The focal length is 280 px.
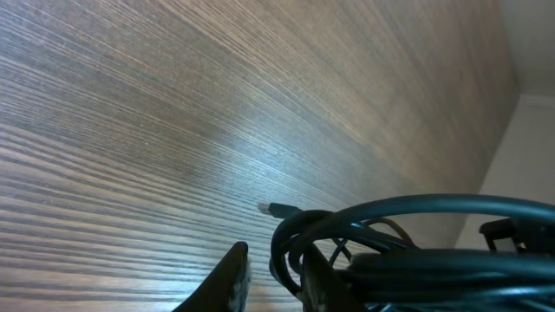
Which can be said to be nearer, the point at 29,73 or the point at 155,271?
the point at 29,73

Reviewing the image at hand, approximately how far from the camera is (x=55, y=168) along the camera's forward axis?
0.636 feet

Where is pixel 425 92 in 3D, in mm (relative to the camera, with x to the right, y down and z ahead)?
(245, -107, 464)

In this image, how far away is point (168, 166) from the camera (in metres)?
0.24

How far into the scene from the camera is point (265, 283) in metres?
0.35

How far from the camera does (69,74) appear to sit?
0.608 feet

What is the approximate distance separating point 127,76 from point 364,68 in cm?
27.5

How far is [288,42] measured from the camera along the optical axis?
0.921 ft

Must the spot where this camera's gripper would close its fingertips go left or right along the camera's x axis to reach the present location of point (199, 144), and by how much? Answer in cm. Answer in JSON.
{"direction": "left", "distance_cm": 6.9}

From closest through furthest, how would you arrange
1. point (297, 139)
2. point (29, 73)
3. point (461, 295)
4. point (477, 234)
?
point (461, 295), point (29, 73), point (297, 139), point (477, 234)

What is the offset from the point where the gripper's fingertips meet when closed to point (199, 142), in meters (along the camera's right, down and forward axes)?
(-0.070, -0.046, 0.157)

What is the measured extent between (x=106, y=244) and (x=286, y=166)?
18.7 cm

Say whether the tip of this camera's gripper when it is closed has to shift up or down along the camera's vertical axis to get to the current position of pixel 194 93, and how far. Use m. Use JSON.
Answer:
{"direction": "up", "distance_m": 0.088}

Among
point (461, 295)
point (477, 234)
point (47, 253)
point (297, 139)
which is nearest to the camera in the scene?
point (461, 295)

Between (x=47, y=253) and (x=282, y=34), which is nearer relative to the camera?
(x=47, y=253)

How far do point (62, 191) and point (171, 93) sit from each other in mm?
106

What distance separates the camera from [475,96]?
59.3 centimetres

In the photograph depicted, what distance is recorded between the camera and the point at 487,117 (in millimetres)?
670

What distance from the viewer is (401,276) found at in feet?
0.30

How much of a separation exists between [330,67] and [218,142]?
159 millimetres

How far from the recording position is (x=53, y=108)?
18.5 cm

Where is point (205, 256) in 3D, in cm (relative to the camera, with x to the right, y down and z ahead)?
(-7.4, 10.2, 28.8)

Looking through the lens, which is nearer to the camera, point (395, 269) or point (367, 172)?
point (395, 269)

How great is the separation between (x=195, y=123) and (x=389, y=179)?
34.7 centimetres

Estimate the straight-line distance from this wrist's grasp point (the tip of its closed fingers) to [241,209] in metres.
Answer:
0.21

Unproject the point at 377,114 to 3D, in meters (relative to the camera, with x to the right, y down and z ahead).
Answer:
(0.142, -0.060, 0.402)

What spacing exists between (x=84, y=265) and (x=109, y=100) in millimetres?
133
